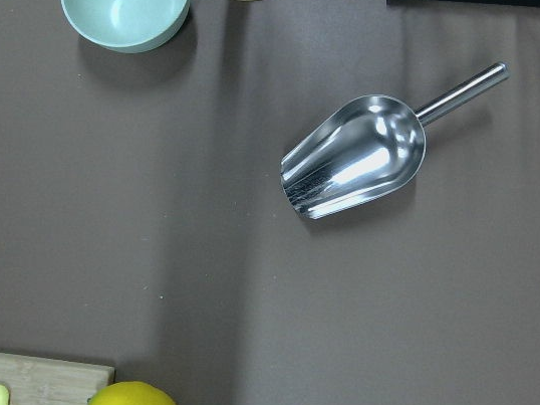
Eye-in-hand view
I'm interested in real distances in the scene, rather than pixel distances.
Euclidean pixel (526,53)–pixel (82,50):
48 cm.
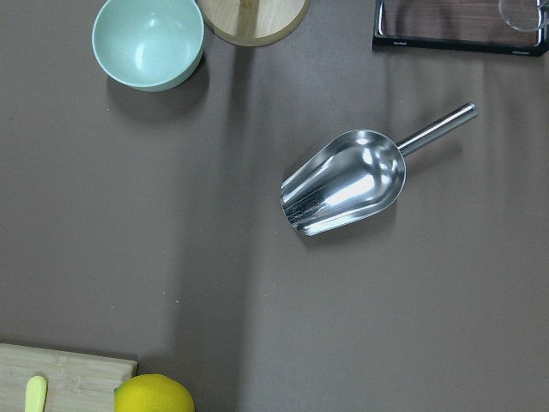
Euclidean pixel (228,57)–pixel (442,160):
30 cm.
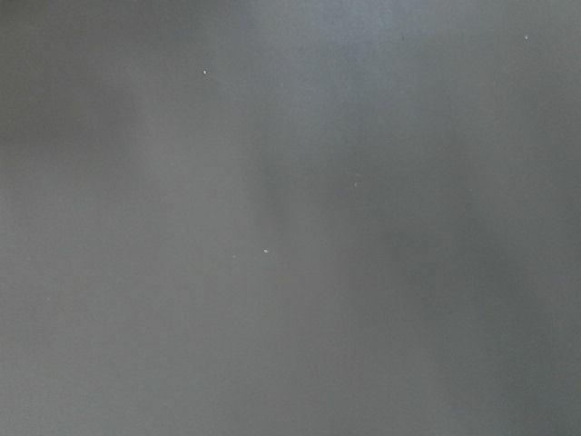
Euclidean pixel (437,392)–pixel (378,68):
25 cm.
